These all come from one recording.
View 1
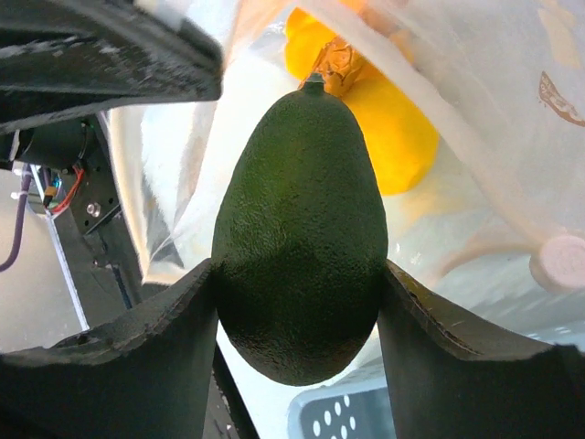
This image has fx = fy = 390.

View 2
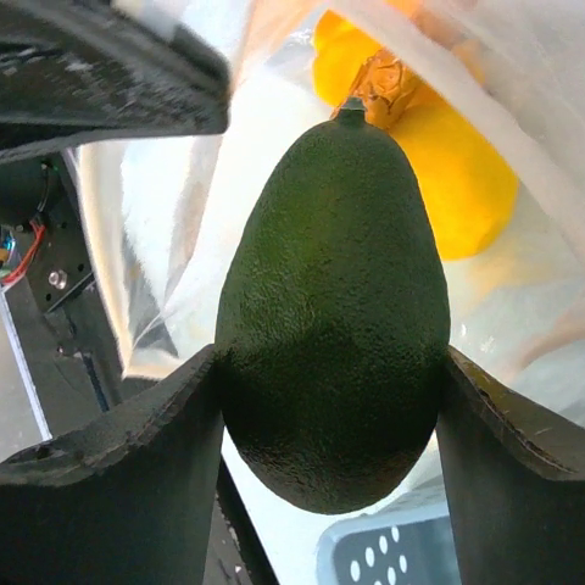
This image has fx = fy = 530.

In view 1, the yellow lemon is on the right.
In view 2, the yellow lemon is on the right.
